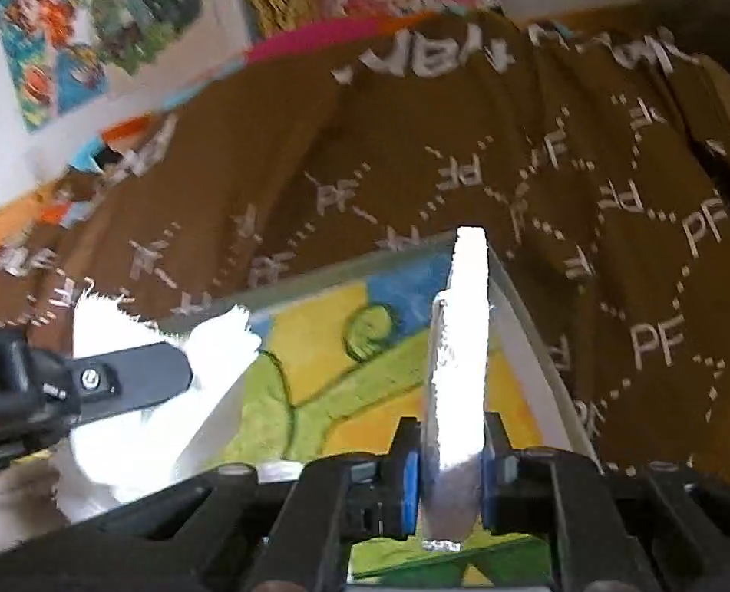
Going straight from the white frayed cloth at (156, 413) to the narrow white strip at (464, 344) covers 100mm.
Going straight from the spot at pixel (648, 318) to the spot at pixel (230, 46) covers 863mm.
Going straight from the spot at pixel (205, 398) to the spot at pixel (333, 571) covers 122mm.
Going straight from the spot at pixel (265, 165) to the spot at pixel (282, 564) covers 436mm.
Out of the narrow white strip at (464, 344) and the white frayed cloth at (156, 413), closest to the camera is the narrow white strip.
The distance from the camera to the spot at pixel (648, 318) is 280mm.
